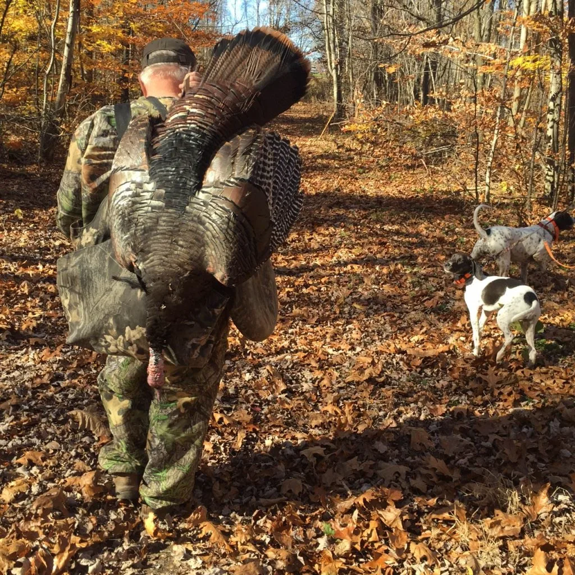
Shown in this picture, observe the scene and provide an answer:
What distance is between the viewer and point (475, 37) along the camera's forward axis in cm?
1516

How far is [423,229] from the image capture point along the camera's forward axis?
1114cm

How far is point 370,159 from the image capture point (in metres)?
19.0

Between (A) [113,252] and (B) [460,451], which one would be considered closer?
(A) [113,252]

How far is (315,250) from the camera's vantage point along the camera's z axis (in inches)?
395

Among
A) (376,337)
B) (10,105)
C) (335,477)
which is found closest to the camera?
(335,477)

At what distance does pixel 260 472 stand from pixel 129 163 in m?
3.04

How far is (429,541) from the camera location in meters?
3.30

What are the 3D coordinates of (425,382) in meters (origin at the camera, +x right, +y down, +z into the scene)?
(1.54, 1.06, 5.52)

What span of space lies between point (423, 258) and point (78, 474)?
7.34m

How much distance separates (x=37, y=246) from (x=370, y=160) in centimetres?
1324

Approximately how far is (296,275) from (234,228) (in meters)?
7.14

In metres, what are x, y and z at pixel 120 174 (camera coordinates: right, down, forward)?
(-0.55, -0.37, 1.64)

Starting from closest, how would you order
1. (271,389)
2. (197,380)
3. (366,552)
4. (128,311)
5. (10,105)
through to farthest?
(128,311), (197,380), (366,552), (271,389), (10,105)

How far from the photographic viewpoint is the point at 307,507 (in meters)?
3.63

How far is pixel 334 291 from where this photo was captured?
8.09 metres

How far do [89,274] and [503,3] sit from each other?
82.0 feet

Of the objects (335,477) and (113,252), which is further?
(335,477)

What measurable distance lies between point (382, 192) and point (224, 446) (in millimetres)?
11726

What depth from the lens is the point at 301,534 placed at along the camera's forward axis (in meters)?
3.35

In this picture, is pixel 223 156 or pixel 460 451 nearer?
pixel 223 156

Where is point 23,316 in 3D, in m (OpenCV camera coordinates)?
(-3.42, 0.38, 6.41)

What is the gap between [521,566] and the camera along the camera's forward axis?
311 centimetres
